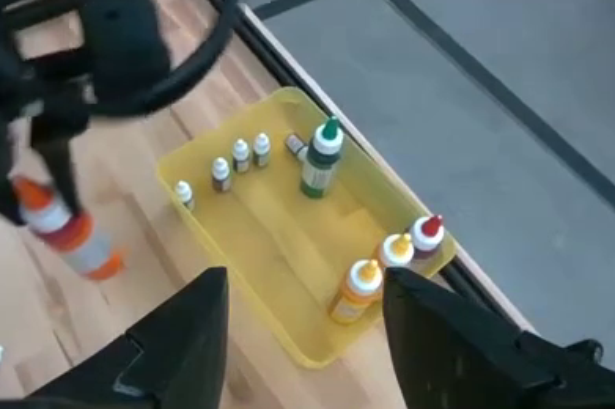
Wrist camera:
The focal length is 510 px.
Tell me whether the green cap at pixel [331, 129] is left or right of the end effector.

Hmm, right.

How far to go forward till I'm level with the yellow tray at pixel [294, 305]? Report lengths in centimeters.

About 35.1 centimeters along the axis.

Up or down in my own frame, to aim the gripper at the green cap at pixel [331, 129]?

You'd move down.

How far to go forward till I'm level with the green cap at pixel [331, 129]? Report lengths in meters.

0.390 meters or so.

